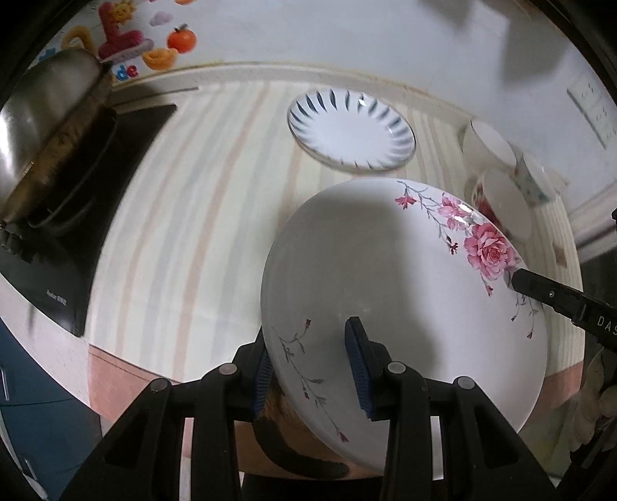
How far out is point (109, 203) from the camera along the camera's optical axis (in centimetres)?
24.0

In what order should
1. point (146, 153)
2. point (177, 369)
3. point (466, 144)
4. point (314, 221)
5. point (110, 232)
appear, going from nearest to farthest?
point (314, 221) → point (177, 369) → point (110, 232) → point (146, 153) → point (466, 144)

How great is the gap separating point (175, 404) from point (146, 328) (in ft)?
0.647

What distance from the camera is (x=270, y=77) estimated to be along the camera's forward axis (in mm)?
338

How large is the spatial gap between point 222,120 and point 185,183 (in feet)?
0.425

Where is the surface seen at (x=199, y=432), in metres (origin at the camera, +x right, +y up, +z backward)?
(-0.029, -0.046, -0.046)

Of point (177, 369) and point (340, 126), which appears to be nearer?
point (177, 369)

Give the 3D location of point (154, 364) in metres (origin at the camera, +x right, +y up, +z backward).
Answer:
(-0.165, -0.109, -0.195)

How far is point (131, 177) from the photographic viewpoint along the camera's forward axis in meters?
0.258

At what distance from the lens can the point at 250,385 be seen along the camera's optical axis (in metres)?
0.073

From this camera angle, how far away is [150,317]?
8.25 inches

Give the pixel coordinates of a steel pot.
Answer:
(46,127)

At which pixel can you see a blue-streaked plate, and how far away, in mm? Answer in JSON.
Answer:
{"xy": [351, 131], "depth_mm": 317}

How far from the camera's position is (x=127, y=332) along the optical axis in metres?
0.200

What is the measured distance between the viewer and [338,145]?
0.304 metres

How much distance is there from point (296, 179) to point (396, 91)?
0.286 m

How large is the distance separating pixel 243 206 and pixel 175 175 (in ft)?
0.384

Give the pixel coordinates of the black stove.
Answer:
[77,231]

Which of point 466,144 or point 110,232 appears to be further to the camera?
point 466,144

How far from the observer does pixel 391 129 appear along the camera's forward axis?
33.1cm
